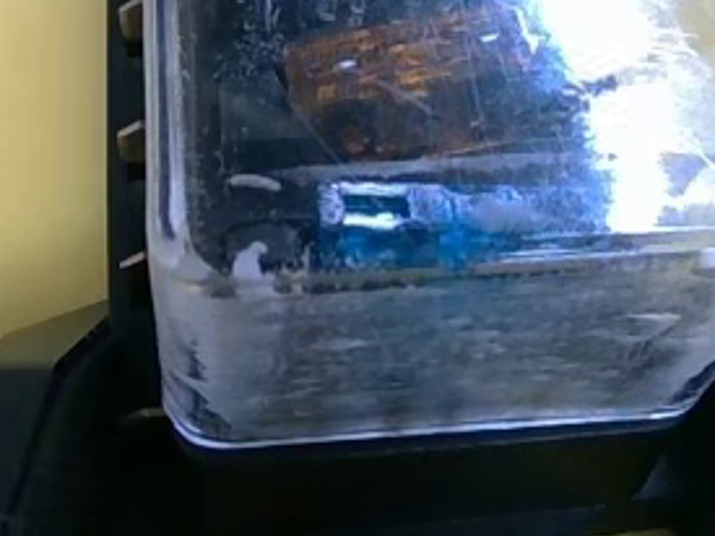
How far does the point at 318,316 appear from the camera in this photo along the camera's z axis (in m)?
0.06

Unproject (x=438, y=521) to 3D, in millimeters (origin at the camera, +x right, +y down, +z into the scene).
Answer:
(6, 20, 84)

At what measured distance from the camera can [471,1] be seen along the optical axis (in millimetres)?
75

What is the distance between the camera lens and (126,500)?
8.2 cm

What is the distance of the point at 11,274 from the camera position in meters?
0.10

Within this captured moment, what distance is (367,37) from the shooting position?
72mm

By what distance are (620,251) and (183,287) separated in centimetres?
2.6

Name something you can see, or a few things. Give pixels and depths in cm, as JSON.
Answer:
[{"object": "fuse box", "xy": [240, 524], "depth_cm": 8.0}, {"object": "small fuses", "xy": [373, 68], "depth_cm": 7.1}]

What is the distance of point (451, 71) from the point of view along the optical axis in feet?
0.23

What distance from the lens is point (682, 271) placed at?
65mm

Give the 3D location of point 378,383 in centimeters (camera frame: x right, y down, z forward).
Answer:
(0.1, 0.8, 7.0)

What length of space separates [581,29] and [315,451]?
36 millimetres

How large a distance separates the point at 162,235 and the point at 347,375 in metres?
0.02

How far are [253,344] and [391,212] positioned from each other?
0.01 m

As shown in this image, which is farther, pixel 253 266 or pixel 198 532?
pixel 198 532

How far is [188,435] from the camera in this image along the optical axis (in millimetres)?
73
